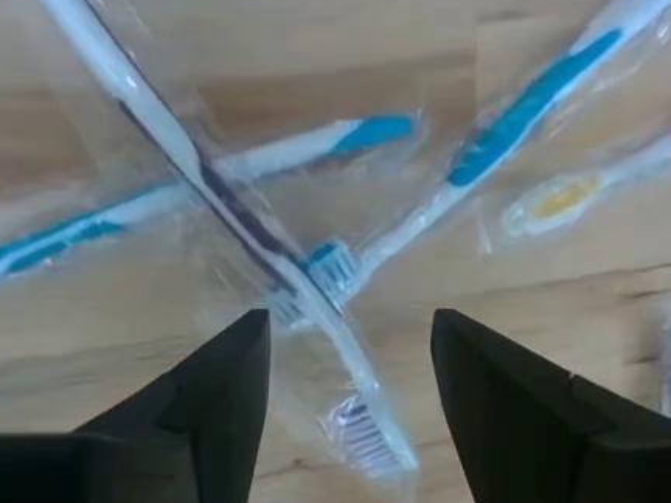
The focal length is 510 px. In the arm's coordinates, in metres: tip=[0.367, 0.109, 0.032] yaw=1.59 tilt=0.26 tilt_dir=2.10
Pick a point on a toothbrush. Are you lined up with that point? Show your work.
Toothbrush: pixel (378, 446)
Spot straight below the gripper: (318, 271)
Offset right in the image ≈ 0.022 m
Offset up in the image ≈ -0.063 m
Image right, in the arm's axes = (cos(yaw), sin(yaw)) = (cos(1.59), sin(1.59)) = (-0.019, 1.000)
Image up, in the arm's axes = (-sin(yaw), cos(yaw)) = (-1.000, -0.019)
Move = offset right × image right + offset up × image up = 0.022 × (-0.019, 1.000) + (-0.063) × (-1.000, -0.019) = (0.063, 0.023) m
Target = tip + move = (0.367, 0.109) + (0.063, 0.023) = (0.430, 0.132) m
Distance to move = √(0.063² + 0.023²) = 0.067 m
Lined up (within 0.02 m)? 0.067 ≥ 0.02, so no
